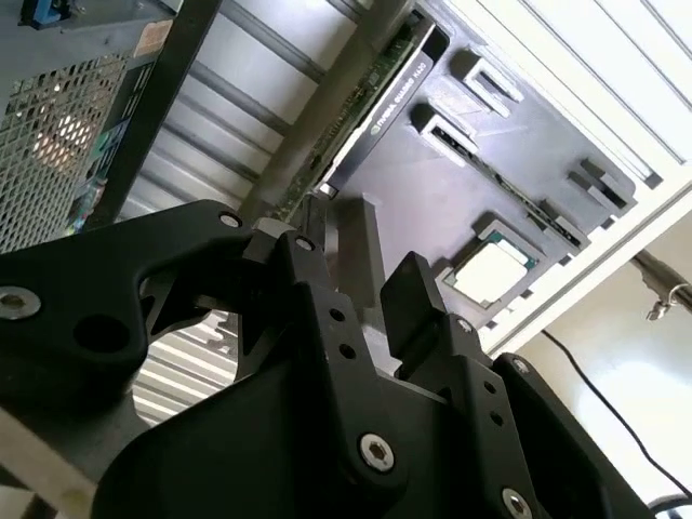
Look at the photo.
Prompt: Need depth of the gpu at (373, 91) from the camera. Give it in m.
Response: 0.189 metres

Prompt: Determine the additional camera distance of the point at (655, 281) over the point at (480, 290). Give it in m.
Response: 0.156 metres

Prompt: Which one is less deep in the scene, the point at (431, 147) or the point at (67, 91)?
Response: the point at (67, 91)

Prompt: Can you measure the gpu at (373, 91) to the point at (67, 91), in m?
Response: 0.119 metres

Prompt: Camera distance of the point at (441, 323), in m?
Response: 0.119 metres

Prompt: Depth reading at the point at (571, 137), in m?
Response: 0.271 metres

